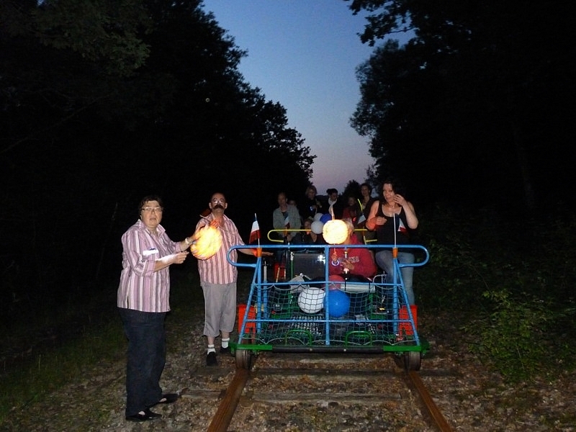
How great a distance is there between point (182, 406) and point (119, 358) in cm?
239

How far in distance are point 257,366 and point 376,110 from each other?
35827 mm

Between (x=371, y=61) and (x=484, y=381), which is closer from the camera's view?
(x=484, y=381)

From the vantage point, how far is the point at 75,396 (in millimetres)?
6074

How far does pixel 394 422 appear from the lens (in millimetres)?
4969

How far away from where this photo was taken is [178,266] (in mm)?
6516

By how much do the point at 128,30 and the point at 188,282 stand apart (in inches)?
268

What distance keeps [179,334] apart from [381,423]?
15.0 feet

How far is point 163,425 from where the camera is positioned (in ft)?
16.8

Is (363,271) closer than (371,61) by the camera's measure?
Yes

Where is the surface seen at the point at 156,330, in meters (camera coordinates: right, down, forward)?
(-1.23, 1.07, 5.21)

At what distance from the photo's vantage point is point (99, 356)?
25.0 feet

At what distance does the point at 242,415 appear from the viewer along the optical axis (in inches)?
205

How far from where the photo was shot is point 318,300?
639cm

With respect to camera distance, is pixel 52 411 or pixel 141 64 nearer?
pixel 52 411

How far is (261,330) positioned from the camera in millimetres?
6344

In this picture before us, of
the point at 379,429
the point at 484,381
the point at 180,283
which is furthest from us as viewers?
the point at 180,283

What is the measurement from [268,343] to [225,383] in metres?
0.66

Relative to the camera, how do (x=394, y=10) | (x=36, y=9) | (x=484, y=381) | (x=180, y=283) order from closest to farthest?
(x=484, y=381) < (x=36, y=9) < (x=180, y=283) < (x=394, y=10)

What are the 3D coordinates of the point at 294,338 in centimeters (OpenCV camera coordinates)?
(7, 132, 597)

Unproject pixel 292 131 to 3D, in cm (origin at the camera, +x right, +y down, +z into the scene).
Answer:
(39, -703, 4625)

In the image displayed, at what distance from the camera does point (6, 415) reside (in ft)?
18.5

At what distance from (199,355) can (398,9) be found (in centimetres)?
1802
